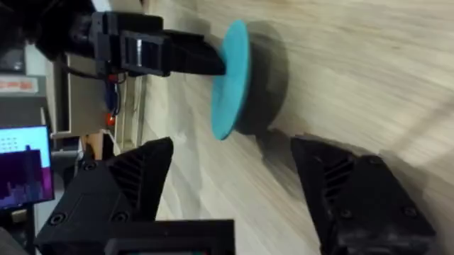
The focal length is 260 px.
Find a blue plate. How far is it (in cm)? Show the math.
Pixel: (230, 84)
Edge pixels: (219, 139), (244, 24)
Size in pixels = √((244 − 219)² + (139 − 24)²) = 118 px
Actual size ≈ 10.6 cm
Depth = focal length × actual size ÷ size in pixels = 260 × 10.6 ÷ 118 = 23.4 cm
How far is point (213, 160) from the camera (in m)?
0.326
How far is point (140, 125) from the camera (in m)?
0.537
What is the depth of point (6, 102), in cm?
262.8
